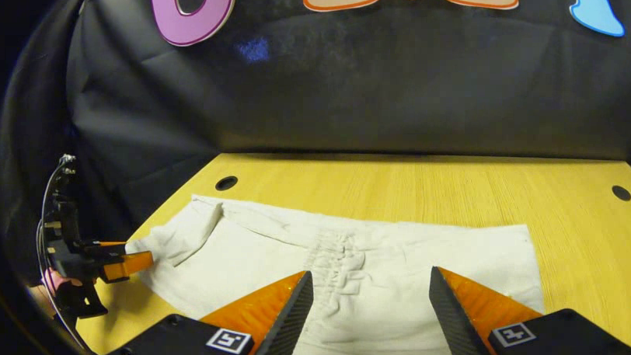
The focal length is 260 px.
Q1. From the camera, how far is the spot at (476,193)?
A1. 35.7 cm.

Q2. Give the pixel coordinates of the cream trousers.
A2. (365,274)

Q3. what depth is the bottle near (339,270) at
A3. No bottle in view.

